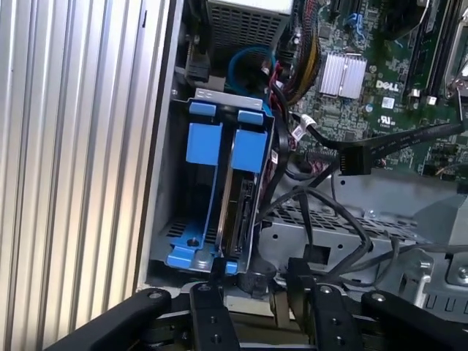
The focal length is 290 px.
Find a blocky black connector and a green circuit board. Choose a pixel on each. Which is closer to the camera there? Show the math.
Blocky black connector: pixel (356, 162), depth ≈ 13.5 cm
Green circuit board: pixel (384, 110), depth ≈ 32.3 cm
Compare the depths: 13.5 < 32.3
Closer to the camera: blocky black connector
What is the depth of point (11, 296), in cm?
36.2
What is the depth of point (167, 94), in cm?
17.2
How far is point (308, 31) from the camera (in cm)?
23.7
